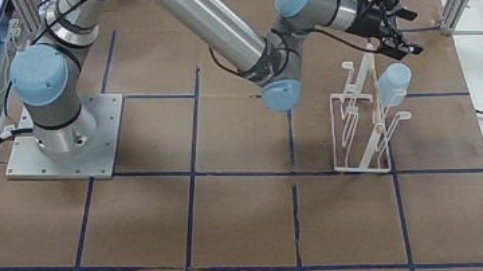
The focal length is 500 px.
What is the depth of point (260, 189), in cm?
115.8
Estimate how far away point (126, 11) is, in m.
1.460
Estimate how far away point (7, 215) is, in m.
1.127
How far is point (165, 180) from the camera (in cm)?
117.4
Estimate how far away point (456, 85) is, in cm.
130.6
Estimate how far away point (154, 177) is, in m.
1.179
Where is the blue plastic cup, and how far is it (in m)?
(393, 83), 1.121 m
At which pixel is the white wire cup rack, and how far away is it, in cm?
(358, 142), 120.5 cm
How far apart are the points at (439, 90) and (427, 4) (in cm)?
33.0
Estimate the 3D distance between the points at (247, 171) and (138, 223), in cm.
28.3
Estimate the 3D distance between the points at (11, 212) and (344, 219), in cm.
75.7
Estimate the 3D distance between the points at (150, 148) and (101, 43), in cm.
39.7
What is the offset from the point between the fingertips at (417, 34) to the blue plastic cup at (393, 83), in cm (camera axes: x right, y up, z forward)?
-3.3, -9.3, 6.0
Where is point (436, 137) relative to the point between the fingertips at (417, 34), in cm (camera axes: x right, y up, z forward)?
10.5, -20.2, 16.3
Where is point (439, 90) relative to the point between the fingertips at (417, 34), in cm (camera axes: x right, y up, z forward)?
14.2, -6.9, 23.8
